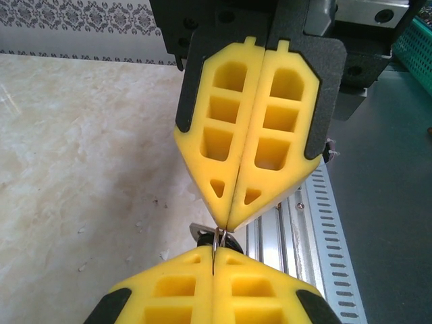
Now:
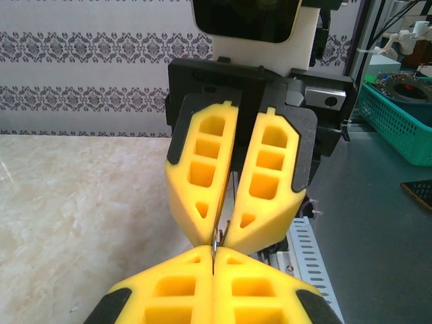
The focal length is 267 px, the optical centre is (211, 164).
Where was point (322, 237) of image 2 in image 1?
[337, 177]
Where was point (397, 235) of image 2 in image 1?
[415, 181]
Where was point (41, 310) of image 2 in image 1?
[50, 229]
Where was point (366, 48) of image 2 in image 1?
out of view
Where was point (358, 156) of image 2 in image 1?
[385, 97]
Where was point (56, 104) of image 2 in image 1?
[54, 21]
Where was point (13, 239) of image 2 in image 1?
[17, 161]
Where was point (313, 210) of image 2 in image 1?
[330, 151]
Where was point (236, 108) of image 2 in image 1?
moved
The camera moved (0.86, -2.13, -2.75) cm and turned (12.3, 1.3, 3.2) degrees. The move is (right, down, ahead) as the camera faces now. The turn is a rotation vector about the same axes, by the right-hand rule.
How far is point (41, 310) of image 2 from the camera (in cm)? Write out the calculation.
Same point in image 1: (50, 229)
Lens distortion: small
Corrected for the turn = (50, 229) rotated by (-12.3, -1.3, -3.2) degrees = (33, 306)
Shift in x = 33 − 41 = -8 px, too small to triangulate
Depth ≈ 33.9 cm
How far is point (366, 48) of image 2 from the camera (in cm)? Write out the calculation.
Same point in image 1: out of view, so can't triangulate
Depth ≈ 59.9 cm
